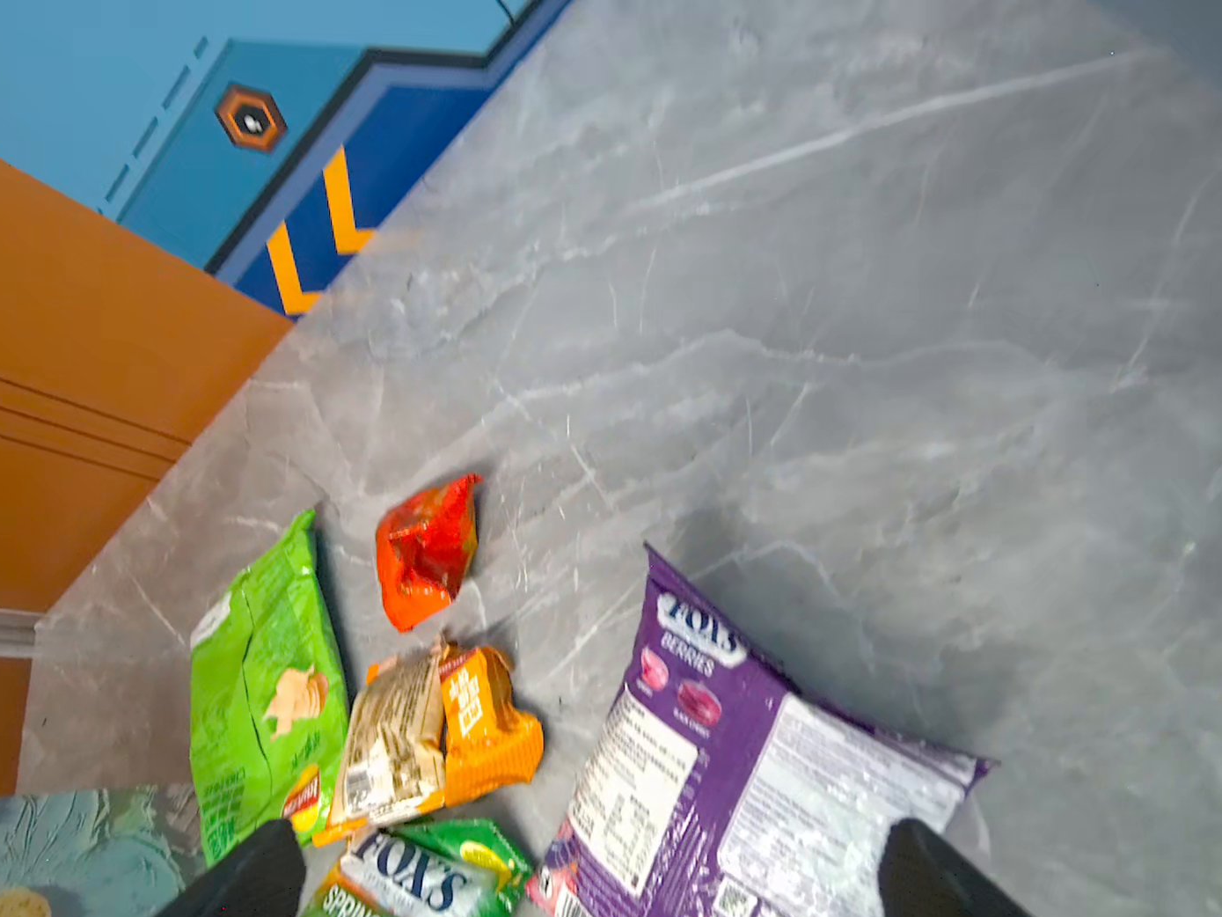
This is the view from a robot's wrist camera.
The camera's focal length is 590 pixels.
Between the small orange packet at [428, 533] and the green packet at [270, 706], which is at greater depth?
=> Comparing the green packet at [270, 706] and the small orange packet at [428, 533], the more distant object is the green packet.
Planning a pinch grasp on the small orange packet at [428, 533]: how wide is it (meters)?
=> The width across the small orange packet at [428, 533] works out to 0.054 meters.
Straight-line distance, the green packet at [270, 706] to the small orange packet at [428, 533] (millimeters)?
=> Measured point to point, the green packet at [270, 706] and the small orange packet at [428, 533] are 183 millimeters apart.
